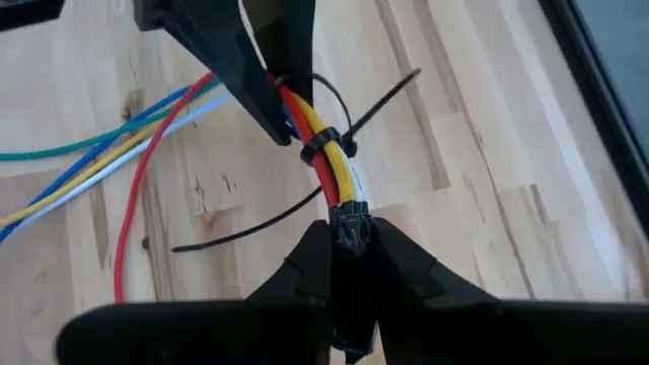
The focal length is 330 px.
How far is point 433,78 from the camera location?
1.057 ft

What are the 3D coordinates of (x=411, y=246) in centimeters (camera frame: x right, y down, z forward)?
(2.2, 1.6, 8.2)

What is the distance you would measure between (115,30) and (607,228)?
0.485 meters

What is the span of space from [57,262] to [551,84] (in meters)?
0.472

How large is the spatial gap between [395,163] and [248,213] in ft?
0.439

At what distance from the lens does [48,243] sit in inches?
8.97

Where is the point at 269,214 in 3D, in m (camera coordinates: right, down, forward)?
(-0.043, 0.025, 0.261)

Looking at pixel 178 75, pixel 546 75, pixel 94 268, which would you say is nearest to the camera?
pixel 94 268

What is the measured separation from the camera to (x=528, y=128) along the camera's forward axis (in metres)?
0.326

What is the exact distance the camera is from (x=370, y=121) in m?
0.298

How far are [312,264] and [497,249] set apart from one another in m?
0.268

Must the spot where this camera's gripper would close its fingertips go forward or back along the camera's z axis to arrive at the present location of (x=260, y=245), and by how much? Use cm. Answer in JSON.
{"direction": "forward", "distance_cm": 14.4}

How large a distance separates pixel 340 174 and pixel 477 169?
0.798 feet

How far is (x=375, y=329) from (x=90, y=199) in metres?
0.240

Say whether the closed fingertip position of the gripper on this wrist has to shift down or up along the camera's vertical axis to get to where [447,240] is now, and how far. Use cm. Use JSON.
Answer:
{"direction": "down", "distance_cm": 3.2}

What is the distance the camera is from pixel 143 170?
0.252 metres

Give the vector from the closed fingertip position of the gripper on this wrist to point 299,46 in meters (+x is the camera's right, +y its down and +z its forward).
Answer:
(-0.021, -0.082, 0.044)

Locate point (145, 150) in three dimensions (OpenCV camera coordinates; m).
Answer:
(-0.139, -0.025, 0.256)

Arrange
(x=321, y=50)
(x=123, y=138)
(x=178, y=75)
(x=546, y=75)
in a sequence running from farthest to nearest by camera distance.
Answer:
(x=546, y=75) > (x=321, y=50) > (x=178, y=75) > (x=123, y=138)

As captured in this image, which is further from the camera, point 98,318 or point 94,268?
point 94,268

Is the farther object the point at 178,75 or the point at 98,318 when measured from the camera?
the point at 178,75

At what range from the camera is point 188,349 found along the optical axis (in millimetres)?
36

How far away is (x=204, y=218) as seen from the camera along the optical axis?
0.825 ft

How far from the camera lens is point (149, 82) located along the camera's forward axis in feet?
0.891

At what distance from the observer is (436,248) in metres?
0.277

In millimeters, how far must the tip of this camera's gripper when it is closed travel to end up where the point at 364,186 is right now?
174

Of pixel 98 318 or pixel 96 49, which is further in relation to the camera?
pixel 96 49
